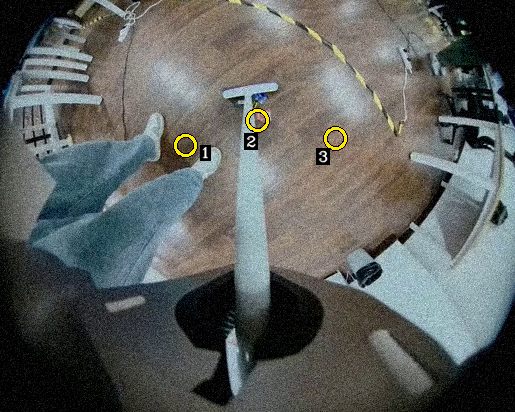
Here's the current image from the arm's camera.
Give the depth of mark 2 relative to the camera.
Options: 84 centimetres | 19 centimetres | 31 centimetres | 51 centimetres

51 centimetres

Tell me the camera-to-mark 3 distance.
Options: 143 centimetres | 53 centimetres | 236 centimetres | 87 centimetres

53 centimetres

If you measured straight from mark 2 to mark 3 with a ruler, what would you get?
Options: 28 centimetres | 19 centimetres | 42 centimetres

42 centimetres

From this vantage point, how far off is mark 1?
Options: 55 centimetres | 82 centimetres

55 centimetres

